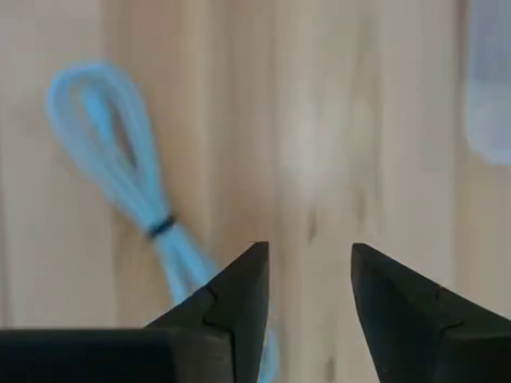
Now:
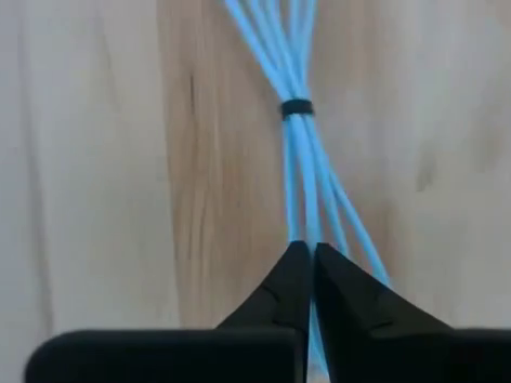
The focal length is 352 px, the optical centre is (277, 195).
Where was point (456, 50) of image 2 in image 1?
[340, 121]
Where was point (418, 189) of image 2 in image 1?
[310, 229]
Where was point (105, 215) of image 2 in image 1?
[51, 252]
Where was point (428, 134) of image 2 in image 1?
[318, 186]
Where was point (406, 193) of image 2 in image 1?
[300, 232]
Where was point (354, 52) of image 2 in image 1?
[260, 122]
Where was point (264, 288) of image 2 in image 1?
on the gripper
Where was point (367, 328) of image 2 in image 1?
on the gripper
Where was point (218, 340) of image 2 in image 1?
on the gripper
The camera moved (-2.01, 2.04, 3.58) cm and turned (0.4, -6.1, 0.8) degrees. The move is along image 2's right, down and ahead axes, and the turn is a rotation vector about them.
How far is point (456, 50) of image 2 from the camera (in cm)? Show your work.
Match in image 1: (340, 121)
Lens distortion: small
Without the rotation = (340, 121) rotated by (-0.4, 6.1, -0.8) degrees = (378, 121)
Shift in x = 378 - 456 = -78 px
Pixels from centre = 378 - 277 = 101 px
Depth = (focal length * move right - pixels from centre * move ahead) / shift = (352 * (-2.01) - 101 * 3.58) / (-78) = (-707.52 - 361.58) / (-78) = -1069.1 / (-78) = 13.7 cm
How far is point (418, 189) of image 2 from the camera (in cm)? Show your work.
Match in image 1: (310, 229)
Lens distortion: small
Without the rotation = (310, 229) rotated by (-0.4, 6.1, -0.8) degrees = (349, 231)
Shift in x = 349 - 418 = -69 px
Pixels from centre = 349 - 277 = 72 px
Depth = (focal length * move right - pixels from centre * move ahead) / shift = (352 * (-2.01) - 72 * 3.58) / (-69) = (-707.52 - 257.76) / (-69) = -965.28 / (-69) = 14.0 cm
